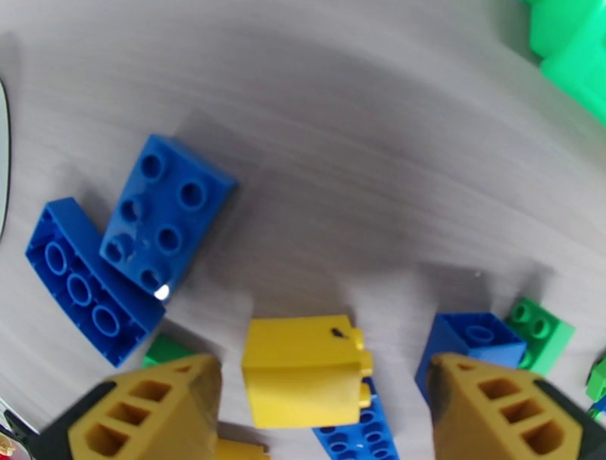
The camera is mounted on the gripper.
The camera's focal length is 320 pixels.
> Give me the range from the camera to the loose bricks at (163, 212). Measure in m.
0.089
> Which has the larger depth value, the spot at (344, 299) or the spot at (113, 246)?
spot at (344, 299)
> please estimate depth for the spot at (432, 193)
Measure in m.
0.115
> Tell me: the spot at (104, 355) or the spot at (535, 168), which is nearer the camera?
spot at (104, 355)
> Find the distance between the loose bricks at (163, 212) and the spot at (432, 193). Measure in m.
0.095
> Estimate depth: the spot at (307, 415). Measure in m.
0.092
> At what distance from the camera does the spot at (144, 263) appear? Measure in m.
0.089
